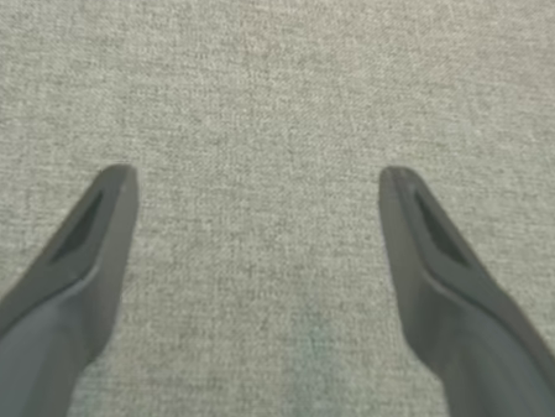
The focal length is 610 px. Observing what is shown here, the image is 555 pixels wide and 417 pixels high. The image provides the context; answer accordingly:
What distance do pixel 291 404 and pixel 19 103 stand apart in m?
0.09

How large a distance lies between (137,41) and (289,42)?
0.141 ft

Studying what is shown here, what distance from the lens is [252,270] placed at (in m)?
0.14

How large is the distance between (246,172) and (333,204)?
23 mm

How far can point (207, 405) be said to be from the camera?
0.414 ft

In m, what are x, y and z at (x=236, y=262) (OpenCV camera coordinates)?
(-0.009, 0.012, 0.138)

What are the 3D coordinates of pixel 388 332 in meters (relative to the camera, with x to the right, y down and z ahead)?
(0.025, 0.028, 0.143)

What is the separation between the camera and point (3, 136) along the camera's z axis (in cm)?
13.3

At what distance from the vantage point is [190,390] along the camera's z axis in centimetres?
12.6

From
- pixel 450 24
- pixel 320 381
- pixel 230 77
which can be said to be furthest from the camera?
pixel 450 24

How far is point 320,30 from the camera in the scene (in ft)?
0.57

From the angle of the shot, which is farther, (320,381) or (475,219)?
(475,219)

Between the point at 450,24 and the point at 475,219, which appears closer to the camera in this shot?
the point at 475,219

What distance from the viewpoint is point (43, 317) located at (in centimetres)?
7.6

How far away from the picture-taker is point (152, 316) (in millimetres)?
129

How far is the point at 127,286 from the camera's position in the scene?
0.13 m

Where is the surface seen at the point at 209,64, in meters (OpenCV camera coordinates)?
(-0.018, -0.039, 0.157)

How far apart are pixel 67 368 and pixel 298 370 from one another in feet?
0.21

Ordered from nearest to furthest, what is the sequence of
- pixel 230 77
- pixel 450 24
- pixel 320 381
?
pixel 320 381 → pixel 230 77 → pixel 450 24

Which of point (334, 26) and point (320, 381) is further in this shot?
point (334, 26)

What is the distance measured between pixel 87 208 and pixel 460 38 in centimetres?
14.0

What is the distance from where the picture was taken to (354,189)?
154 millimetres

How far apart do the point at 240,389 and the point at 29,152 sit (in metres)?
0.07
